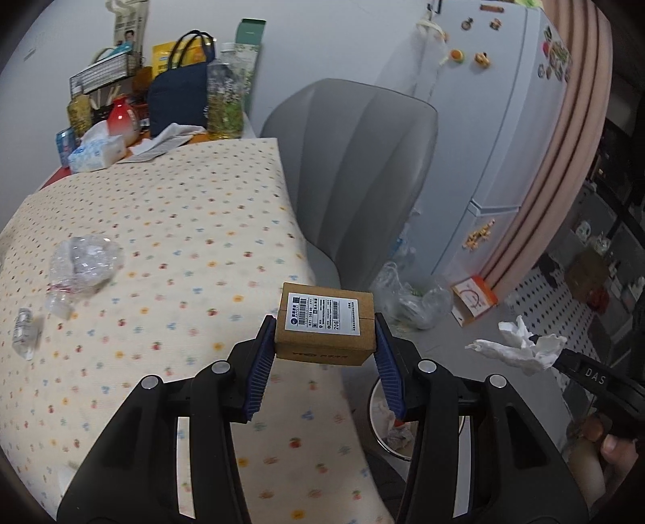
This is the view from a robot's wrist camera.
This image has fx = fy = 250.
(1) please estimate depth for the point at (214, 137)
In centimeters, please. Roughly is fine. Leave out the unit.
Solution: 48
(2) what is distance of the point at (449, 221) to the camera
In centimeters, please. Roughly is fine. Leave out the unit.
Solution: 93
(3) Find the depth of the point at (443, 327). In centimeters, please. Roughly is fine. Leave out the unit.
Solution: 108
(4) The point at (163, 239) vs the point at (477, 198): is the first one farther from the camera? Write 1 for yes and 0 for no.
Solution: 0
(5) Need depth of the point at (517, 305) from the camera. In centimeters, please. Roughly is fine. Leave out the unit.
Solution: 125
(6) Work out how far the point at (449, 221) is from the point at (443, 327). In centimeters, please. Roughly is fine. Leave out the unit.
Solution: 52
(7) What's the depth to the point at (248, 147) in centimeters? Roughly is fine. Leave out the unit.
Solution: 45
